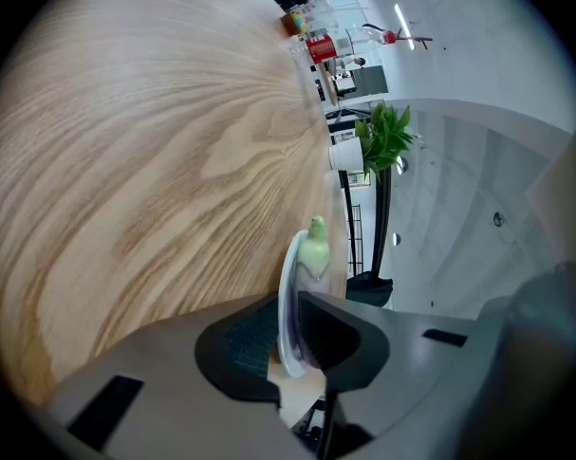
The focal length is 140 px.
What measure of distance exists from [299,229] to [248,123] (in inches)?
4.66

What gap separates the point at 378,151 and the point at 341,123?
0.353m

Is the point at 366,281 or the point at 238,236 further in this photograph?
the point at 366,281

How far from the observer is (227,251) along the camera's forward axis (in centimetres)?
7.6

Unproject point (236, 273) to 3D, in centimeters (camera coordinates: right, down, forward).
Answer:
(-3.0, 2.6, 8.1)

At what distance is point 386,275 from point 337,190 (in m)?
6.862

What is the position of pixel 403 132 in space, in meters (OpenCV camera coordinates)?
(0.309, -0.259, 0.270)

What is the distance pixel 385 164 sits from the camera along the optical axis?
332 millimetres

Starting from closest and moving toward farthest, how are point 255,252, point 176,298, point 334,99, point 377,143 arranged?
point 176,298 → point 255,252 → point 377,143 → point 334,99

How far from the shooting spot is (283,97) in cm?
13.8

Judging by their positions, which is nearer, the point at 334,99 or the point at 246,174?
the point at 246,174

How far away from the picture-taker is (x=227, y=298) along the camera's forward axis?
7.3 centimetres

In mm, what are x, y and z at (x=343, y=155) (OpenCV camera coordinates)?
(161, -219, 372)

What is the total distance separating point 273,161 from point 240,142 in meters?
0.042

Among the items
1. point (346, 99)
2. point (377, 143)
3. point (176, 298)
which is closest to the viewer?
point (176, 298)

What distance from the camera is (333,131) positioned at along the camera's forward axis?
0.574 meters

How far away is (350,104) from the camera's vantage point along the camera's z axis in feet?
11.206

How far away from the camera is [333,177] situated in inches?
17.66

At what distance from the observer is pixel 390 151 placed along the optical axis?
0.307 m

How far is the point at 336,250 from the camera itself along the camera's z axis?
42.0 cm

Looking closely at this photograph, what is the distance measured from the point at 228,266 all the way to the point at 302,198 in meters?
0.131

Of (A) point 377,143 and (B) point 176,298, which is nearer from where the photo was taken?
(B) point 176,298

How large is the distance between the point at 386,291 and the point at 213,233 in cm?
156.5
